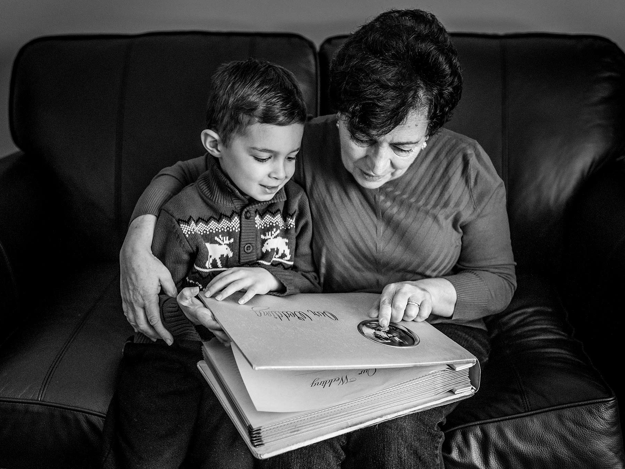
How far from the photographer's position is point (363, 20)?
6.39 feet

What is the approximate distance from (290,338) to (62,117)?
1093mm

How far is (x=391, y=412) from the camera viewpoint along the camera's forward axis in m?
0.93

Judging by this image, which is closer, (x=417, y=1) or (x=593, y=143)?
(x=593, y=143)

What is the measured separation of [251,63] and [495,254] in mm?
662

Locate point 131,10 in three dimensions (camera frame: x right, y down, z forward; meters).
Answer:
(-0.61, -0.75, 1.99)

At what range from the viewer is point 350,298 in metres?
1.14

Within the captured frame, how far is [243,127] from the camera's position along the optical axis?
1.14m

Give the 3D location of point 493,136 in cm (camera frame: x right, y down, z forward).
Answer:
(48, -26, 158)

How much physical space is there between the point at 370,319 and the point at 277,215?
35cm

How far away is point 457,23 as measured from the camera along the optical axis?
1.95 meters

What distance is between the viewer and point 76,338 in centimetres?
134

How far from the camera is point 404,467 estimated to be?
102 centimetres

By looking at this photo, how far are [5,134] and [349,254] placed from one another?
1543mm

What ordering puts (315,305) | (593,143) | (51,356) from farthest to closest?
(593,143) → (51,356) → (315,305)

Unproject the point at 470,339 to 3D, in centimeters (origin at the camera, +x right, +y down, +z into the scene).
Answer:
(34, 22, 126)

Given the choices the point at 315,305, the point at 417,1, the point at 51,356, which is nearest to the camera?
the point at 315,305

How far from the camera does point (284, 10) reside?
6.42 feet

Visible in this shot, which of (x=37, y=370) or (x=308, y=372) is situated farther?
(x=37, y=370)

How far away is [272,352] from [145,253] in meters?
0.46

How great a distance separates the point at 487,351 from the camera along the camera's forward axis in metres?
1.27

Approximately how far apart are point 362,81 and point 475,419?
670 millimetres

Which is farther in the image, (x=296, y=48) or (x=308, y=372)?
(x=296, y=48)
